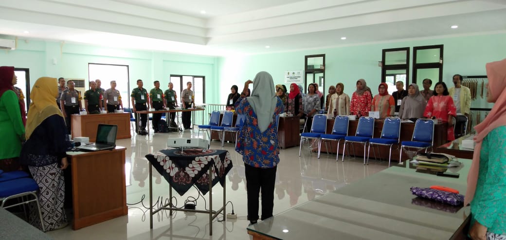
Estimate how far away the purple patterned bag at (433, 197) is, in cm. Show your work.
Edges: (410, 190), (463, 201)
Real span: about 30.6 cm
Span in the image = sqrt((463 - 410)^2 + (201 - 190)^2) = 54 px
Focal length: about 350 px
Distance from the camera = focal length * real span / span in the image = 350 * 30.6 / 54 = 198.3 cm
